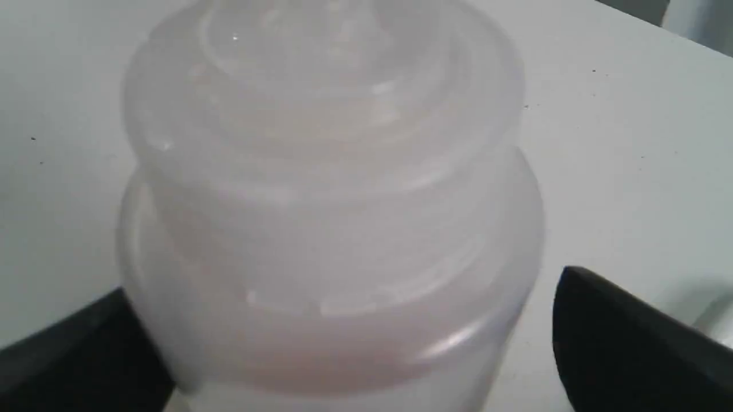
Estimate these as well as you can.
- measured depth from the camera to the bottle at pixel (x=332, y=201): 26.7 centimetres
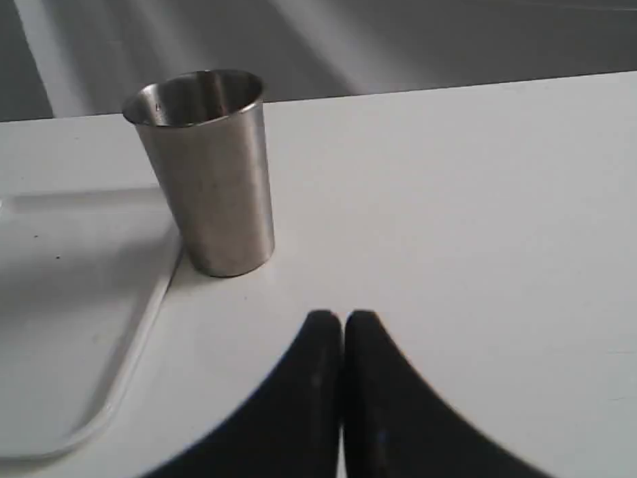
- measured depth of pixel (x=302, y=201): 49.5 centimetres
